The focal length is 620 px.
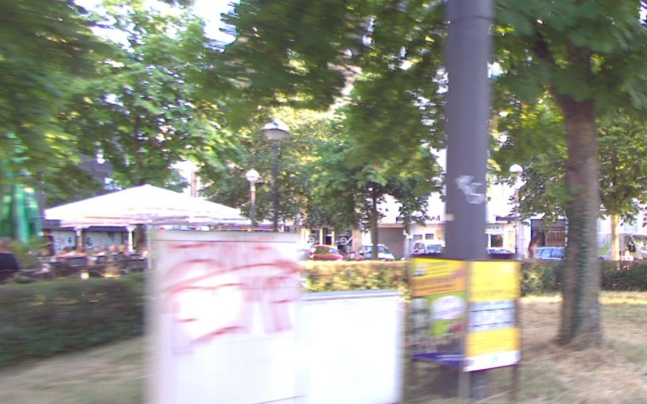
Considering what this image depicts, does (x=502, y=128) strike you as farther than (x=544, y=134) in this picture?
Yes

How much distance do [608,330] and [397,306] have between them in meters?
4.98

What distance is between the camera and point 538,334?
306 inches

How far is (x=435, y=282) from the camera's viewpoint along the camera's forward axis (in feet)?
16.9

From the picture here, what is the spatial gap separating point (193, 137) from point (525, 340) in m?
18.3

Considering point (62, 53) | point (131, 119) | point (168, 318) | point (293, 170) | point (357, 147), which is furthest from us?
point (293, 170)

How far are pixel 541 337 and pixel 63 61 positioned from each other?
5723 mm

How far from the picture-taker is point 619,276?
15741mm

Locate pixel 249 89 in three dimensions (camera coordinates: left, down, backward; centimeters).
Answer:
(69, -104, -628)

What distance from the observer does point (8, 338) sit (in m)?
6.96

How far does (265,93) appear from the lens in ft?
21.4

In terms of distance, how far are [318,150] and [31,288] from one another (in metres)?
17.7

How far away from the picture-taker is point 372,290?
170 inches

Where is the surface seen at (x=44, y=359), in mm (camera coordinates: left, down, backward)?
(2958, 1651, -7206)

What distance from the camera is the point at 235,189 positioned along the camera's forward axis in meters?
33.9

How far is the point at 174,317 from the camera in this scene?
11.7 ft

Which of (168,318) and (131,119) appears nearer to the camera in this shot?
(168,318)

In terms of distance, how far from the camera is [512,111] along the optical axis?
39.3 ft

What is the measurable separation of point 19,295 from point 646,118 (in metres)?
8.20

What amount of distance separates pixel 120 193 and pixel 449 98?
16766mm

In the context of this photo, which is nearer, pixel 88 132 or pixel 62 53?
pixel 62 53

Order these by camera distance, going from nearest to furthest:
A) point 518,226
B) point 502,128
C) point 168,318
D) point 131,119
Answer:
point 168,318
point 502,128
point 518,226
point 131,119

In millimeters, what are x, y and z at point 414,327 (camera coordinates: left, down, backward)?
(-792, 1043, -5292)
